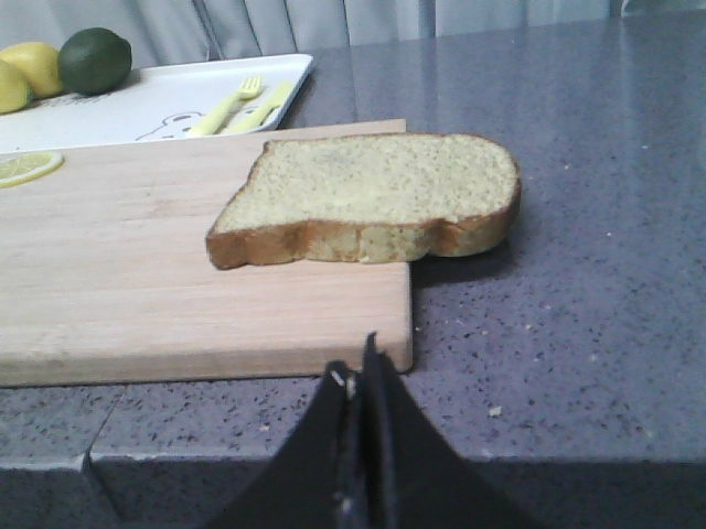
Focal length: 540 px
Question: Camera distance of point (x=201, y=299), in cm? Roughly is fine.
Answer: approximately 24 centimetres

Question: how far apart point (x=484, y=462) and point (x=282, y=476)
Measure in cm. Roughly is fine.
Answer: approximately 12 centimetres

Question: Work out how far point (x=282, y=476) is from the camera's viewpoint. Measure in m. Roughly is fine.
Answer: approximately 0.07 metres

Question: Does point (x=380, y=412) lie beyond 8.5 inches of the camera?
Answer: no

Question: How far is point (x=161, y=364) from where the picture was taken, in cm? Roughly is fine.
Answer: approximately 21 centimetres

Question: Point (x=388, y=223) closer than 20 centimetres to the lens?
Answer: no

